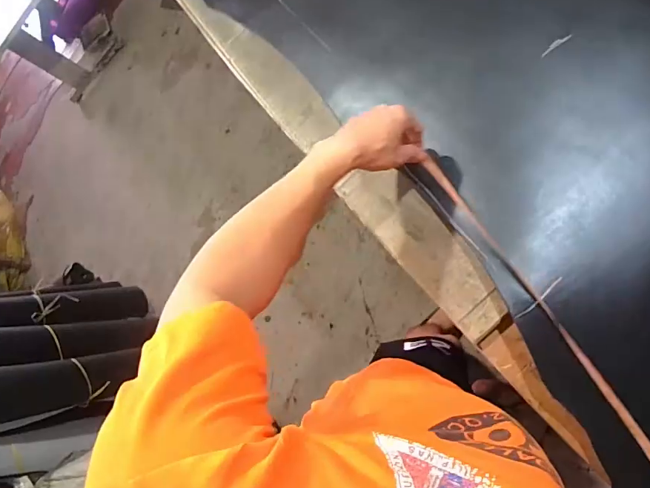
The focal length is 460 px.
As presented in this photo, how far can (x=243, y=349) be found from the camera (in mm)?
311

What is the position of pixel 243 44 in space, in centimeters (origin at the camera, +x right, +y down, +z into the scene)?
(-16.6, -36.7, 79.3)

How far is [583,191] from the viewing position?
1.726ft

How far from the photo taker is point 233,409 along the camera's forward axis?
0.24 metres

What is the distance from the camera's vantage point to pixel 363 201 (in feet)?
2.17

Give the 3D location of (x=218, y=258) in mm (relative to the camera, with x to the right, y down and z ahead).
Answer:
(-95, 13, 396)

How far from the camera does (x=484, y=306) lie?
0.57 metres

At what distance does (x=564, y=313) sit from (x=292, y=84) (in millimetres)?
557

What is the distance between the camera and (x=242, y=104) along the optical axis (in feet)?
5.82

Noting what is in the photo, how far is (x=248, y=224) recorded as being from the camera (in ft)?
1.34

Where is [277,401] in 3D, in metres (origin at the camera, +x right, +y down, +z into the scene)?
(-0.194, 0.593, 1.648)

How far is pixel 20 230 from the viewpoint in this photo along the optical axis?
95.72 inches

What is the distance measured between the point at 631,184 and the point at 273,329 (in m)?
1.33

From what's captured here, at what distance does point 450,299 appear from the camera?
602 mm
